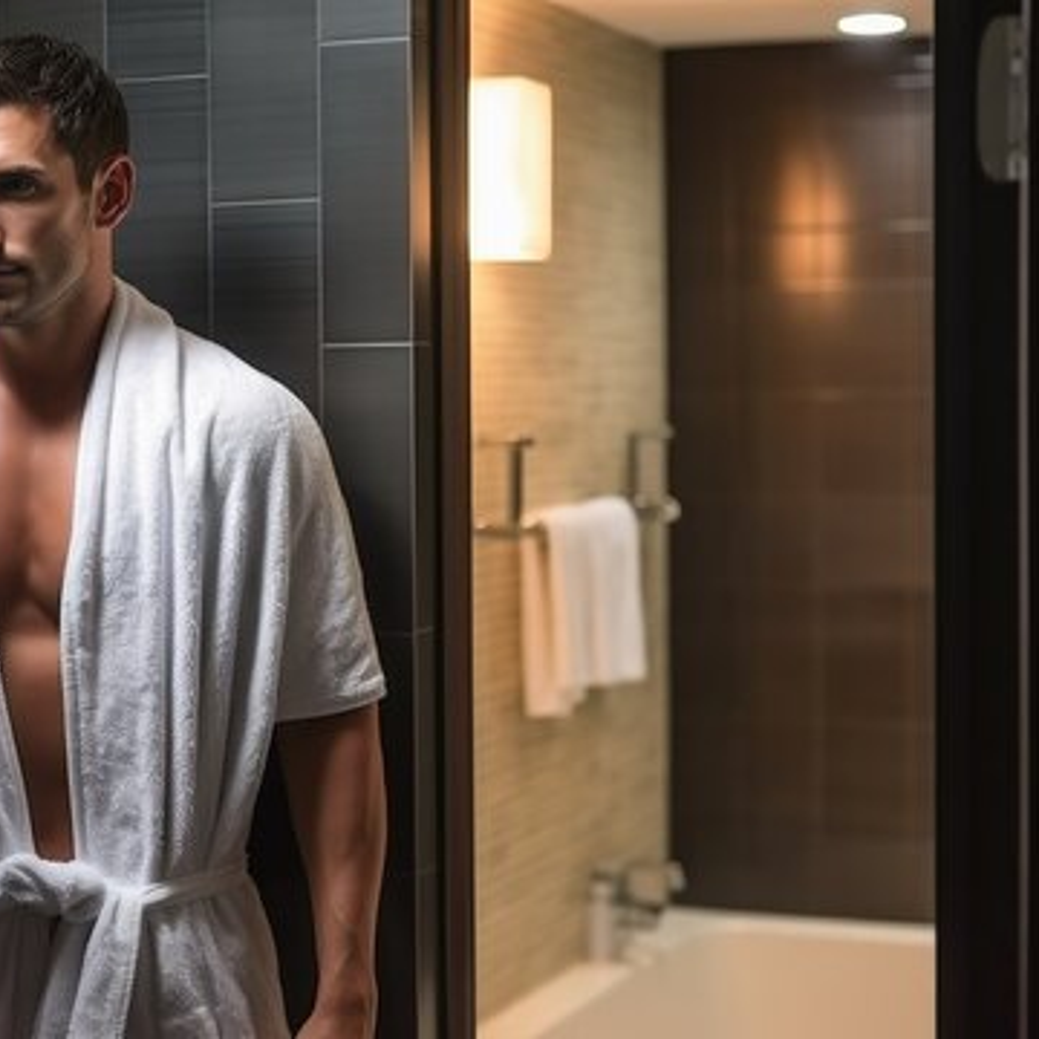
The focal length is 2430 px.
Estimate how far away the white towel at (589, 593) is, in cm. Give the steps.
Endpoints: (560, 504), (570, 712)
Actual span ≈ 33.7 cm
Span in the image = √((570 − 560)² + (712 − 504)²) = 208 px
Depth = focal length × actual span ÷ span in the image = 2430 × 33.7 ÷ 208 = 393.7 cm
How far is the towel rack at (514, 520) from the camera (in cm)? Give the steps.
Endpoints: (473, 527), (680, 515)
Actual span ≈ 31.8 cm
Span in the image = √((680 − 473)² + (527 − 515)²) = 207 px
Depth = focal length × actual span ÷ span in the image = 2430 × 31.8 ÷ 207 = 373.3 cm
